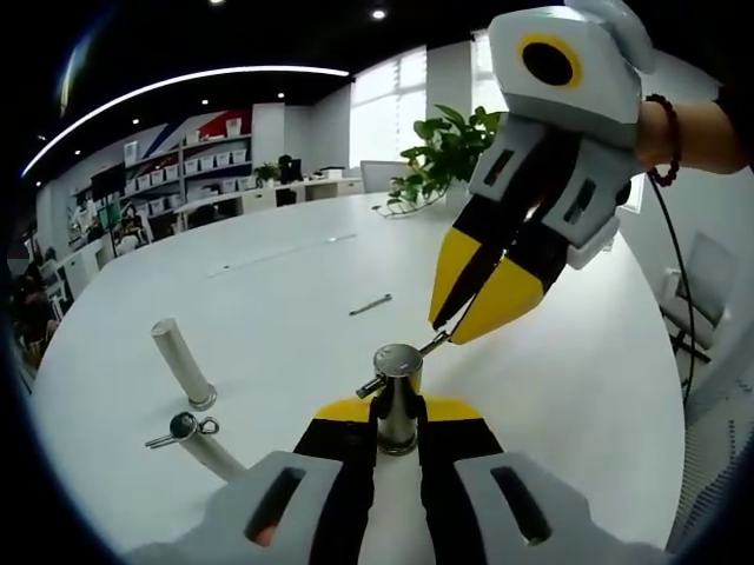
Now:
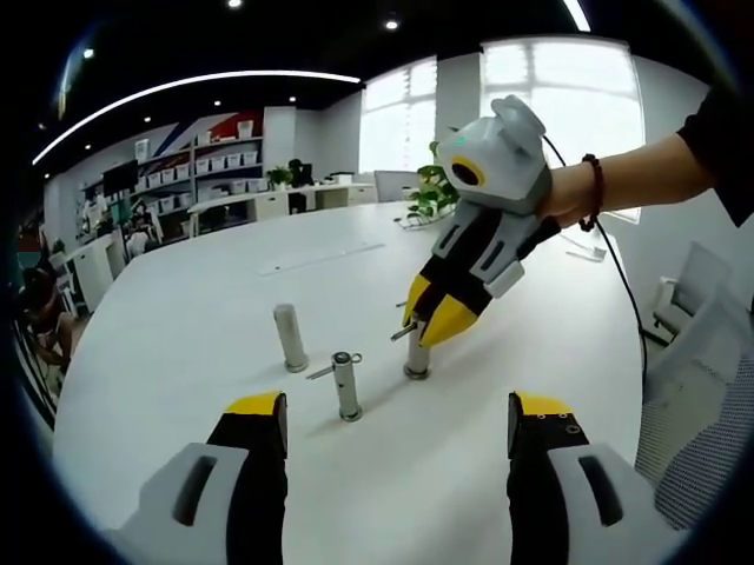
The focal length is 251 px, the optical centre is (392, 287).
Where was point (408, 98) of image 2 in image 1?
[397, 89]
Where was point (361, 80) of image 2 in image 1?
[350, 73]
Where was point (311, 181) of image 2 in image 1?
[300, 177]
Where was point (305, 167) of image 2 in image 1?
[294, 163]
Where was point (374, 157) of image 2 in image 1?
[363, 150]
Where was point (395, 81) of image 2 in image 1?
[384, 73]
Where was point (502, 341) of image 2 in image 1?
[503, 366]
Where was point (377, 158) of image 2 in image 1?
[366, 151]
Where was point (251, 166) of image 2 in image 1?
[240, 164]
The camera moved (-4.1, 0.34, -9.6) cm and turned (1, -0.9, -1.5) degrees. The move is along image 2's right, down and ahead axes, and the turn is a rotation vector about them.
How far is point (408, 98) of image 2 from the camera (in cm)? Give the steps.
Same point in image 1: (397, 89)
Lens distortion: too large to triangulate
Depth ≈ 296.5 cm
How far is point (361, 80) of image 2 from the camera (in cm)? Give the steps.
Same point in image 1: (350, 73)
Lens distortion: too large to triangulate
Depth ≈ 341.2 cm
